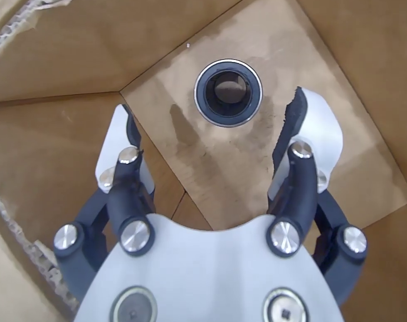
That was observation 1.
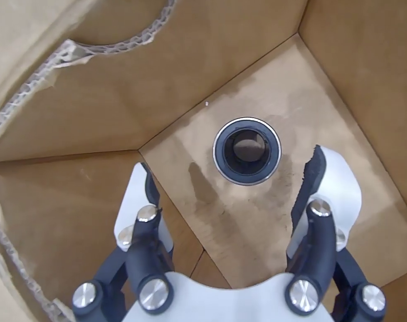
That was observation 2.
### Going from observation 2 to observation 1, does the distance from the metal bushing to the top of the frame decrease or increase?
Decrease.

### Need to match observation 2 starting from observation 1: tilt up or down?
Up.

